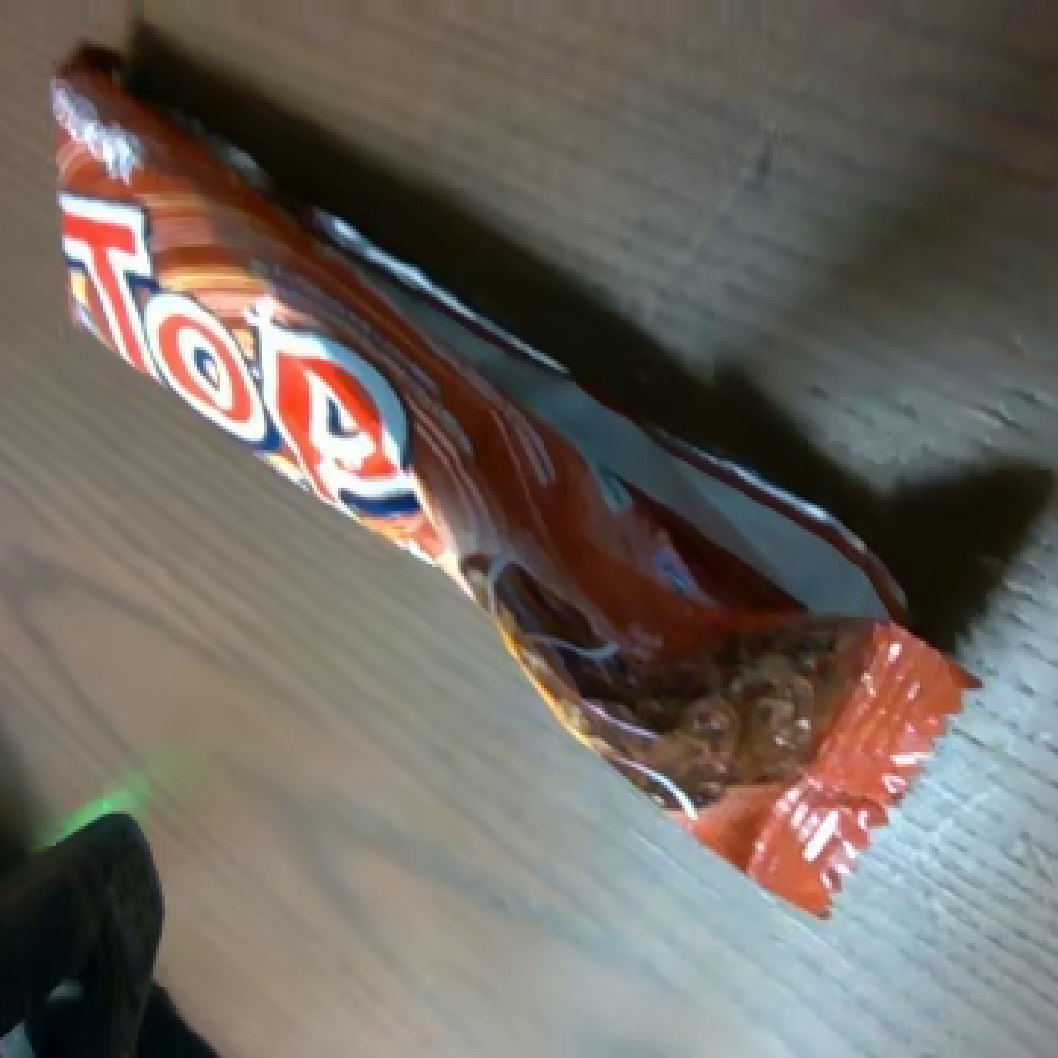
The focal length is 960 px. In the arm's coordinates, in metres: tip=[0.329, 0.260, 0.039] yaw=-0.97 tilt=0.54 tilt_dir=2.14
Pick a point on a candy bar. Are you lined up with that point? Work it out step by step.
Candy bar: pixel (474, 530)
Going straight down, the gripper lands at: (694, 773)
Offset right in the image ≈ -0.034 m
Offset up in the image ≈ 0.021 m
Image right, in the arm's axes = (cos(yaw), sin(yaw)) = (cos(-0.97), sin(-0.97)) = (0.565, -0.825)
Image up, in the arm's axes = (-sin(yaw), cos(yaw)) = (0.825, 0.565)
Move = offset right × image right + offset up × image up = -0.034 × (0.565, -0.825) + 0.021 × (0.825, 0.565) = (-0.002, 0.040) m
New position = tip + move = (0.329, 0.260) + (-0.002, 0.040) = (0.327, 0.300) m
Length of the move = √((-0.002)² + 0.040²) = 0.040 m
Lined up (within 0.02 m)? 0.040 ≥ 0.02, so no
